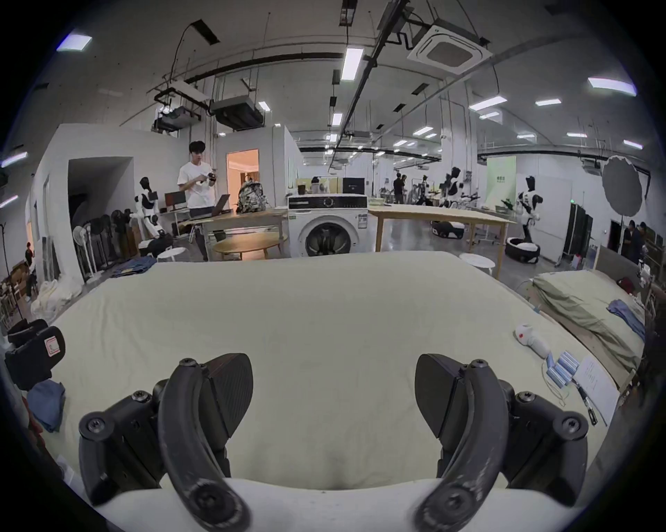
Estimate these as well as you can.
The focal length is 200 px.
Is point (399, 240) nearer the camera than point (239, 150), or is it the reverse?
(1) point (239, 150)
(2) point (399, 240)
2
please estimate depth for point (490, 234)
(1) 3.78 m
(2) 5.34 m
1
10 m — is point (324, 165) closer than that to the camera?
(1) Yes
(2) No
1
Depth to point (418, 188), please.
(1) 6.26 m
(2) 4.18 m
1
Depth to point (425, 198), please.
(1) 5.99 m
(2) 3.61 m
1
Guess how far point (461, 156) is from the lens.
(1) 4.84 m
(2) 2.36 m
1
